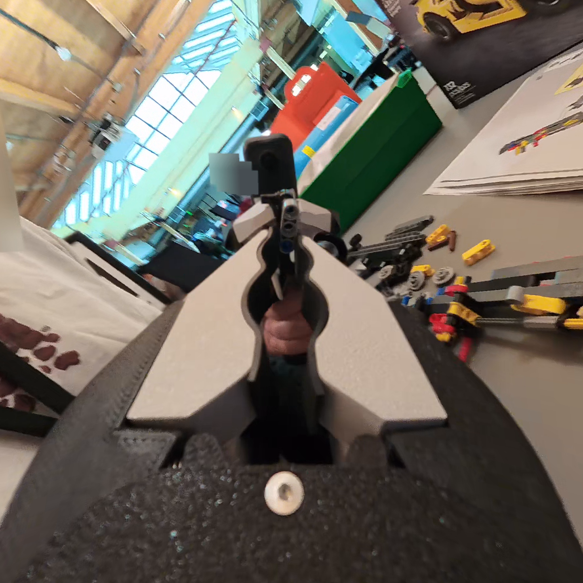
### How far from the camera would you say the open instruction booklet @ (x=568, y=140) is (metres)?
0.25 m or so.

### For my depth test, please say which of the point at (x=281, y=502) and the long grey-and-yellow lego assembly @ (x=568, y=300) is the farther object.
The long grey-and-yellow lego assembly @ (x=568, y=300) sits farther back.

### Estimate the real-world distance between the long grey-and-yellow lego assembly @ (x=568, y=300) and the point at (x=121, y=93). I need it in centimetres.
~588 cm

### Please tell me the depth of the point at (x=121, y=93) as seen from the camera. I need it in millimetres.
About 4520 mm.

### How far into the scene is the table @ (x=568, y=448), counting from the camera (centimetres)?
It's roughly 14 cm from the lens.

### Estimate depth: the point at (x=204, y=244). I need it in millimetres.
4565 mm, roughly.

